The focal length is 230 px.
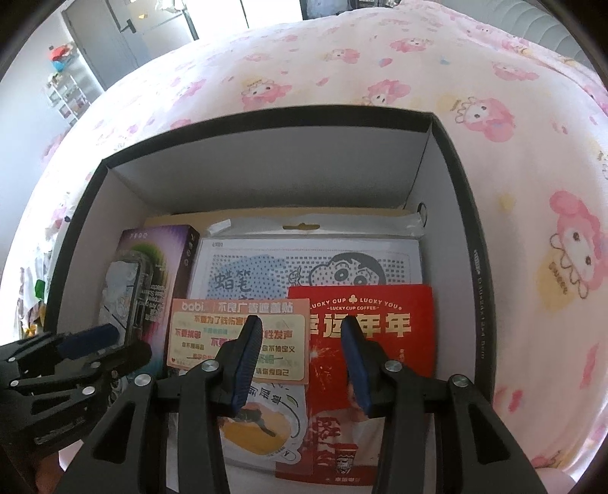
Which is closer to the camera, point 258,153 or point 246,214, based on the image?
point 258,153

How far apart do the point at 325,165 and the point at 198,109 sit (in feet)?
0.97

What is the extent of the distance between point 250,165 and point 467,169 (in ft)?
0.59

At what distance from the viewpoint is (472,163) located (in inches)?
5.74

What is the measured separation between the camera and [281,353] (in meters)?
0.14

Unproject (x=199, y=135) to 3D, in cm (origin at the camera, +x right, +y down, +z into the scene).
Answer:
(-7.5, -9.2, 14.4)

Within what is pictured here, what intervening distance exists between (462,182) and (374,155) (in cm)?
7.3

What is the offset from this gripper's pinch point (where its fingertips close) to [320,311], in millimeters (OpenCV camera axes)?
(11, -6, 12)

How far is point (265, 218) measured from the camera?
0.19 metres

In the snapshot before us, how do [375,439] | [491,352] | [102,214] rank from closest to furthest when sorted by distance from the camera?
1. [491,352]
2. [375,439]
3. [102,214]

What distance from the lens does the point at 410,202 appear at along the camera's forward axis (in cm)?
18.3

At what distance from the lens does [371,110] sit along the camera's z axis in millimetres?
118

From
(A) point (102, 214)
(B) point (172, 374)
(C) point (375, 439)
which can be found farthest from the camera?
(A) point (102, 214)

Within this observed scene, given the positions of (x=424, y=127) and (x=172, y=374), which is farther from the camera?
(x=172, y=374)

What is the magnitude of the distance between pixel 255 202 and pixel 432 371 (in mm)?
196

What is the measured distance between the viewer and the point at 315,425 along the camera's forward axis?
11.5 cm

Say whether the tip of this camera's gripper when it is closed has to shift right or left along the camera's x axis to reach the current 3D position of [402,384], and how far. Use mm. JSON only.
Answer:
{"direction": "right", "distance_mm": 33}

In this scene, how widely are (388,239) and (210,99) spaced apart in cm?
36.6

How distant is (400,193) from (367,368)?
15.5 centimetres

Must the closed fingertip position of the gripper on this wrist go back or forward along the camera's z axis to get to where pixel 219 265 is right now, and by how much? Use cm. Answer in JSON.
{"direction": "forward", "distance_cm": 4.1}

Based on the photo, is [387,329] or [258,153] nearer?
[387,329]

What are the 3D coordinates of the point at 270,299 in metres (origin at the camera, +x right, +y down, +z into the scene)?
(-0.019, 0.025, 0.150)

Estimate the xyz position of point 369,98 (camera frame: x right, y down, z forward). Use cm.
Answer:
(9.5, -22.3, 25.7)

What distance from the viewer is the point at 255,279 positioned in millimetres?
161

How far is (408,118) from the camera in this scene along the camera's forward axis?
0.385 ft

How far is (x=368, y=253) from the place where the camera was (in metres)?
0.15

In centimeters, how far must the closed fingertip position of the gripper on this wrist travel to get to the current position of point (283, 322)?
1.8
